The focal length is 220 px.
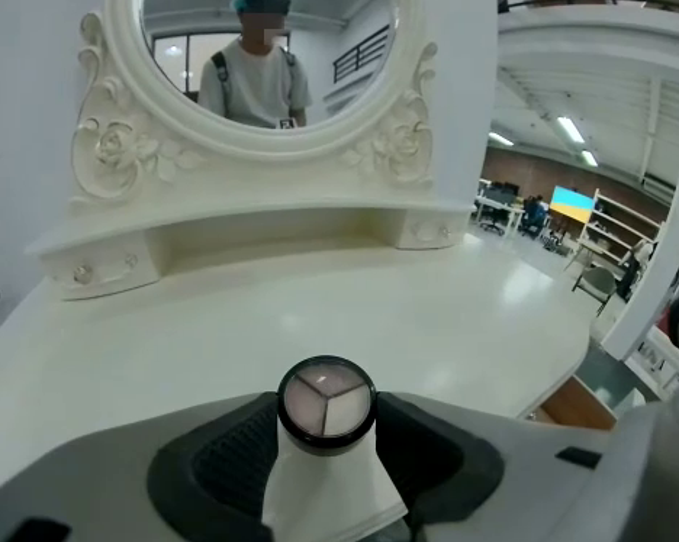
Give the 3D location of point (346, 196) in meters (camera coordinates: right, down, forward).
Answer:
(0.010, -0.111, 0.318)

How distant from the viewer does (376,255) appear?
36.6 cm

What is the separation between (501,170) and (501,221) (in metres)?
1.231

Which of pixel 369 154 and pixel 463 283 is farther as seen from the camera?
pixel 369 154

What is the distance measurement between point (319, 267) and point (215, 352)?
185 millimetres

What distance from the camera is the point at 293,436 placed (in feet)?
0.271

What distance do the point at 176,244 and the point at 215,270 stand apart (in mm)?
107

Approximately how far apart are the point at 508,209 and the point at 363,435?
558.4 centimetres

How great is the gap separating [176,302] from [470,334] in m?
0.334

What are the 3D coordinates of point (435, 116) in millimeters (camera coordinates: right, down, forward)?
(235, -374, 453)

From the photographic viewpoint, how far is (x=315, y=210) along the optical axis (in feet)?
1.305

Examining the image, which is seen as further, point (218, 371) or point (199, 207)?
point (199, 207)

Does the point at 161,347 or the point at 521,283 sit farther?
the point at 521,283

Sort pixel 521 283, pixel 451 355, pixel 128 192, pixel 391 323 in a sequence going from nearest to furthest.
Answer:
pixel 451 355
pixel 391 323
pixel 128 192
pixel 521 283

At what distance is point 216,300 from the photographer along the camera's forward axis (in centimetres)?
22.6

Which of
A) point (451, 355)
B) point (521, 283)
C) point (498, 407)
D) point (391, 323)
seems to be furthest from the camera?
point (521, 283)

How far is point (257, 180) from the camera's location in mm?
335

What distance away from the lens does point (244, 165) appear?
1.032 feet

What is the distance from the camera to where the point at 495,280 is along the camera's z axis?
332 mm

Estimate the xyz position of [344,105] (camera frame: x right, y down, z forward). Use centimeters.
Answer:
(1.3, -30.6, 35.3)

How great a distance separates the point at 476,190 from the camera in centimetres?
65.9

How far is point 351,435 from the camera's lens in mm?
82

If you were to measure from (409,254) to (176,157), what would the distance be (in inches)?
16.42
